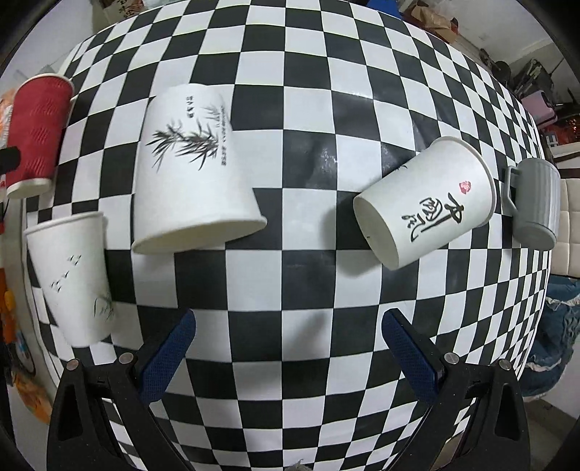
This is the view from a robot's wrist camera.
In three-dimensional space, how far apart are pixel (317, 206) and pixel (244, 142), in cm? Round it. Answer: 7
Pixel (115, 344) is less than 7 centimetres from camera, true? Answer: no
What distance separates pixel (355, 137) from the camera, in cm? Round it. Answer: 16
